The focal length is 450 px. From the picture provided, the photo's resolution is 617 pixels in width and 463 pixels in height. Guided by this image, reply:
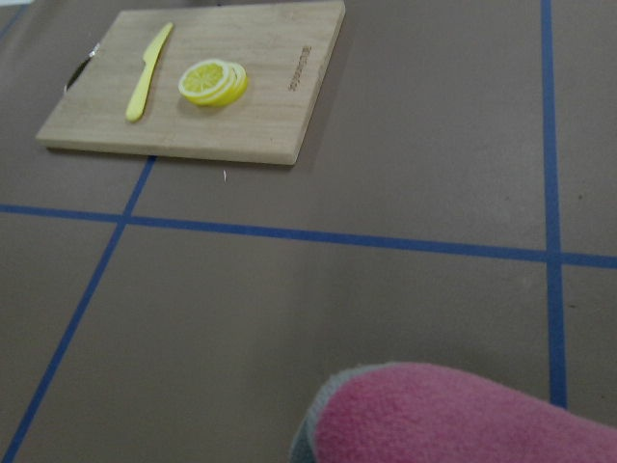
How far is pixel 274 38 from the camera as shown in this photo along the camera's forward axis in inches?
20.66

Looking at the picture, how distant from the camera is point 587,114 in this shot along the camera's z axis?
1.295 feet

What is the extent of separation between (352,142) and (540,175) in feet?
0.56

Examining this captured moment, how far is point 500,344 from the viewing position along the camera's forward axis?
31.6 centimetres

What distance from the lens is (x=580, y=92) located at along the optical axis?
40.8 centimetres

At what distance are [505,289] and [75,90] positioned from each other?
545 millimetres

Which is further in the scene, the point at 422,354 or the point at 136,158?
the point at 136,158

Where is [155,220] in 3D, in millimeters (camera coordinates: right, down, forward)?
(-154, -10, 445)

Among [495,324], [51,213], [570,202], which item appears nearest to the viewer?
[495,324]

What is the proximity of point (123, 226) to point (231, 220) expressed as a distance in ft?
0.38

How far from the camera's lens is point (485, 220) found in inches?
14.41

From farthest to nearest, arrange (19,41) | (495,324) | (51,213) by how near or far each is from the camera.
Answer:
(19,41), (51,213), (495,324)

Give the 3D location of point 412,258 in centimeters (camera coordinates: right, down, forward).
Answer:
(8.4, 2.4, 36.3)

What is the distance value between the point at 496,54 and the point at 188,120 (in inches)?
12.98

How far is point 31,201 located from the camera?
0.50 m

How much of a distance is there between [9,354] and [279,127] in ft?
1.08

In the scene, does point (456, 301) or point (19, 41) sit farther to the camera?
point (19, 41)

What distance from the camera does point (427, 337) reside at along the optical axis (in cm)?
33.0

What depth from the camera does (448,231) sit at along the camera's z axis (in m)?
0.37

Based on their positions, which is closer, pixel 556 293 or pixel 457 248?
pixel 556 293

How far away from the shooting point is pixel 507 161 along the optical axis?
1.276ft

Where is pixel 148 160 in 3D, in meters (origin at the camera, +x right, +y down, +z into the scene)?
(-0.176, -0.076, 0.490)

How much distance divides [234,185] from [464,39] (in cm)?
29.0
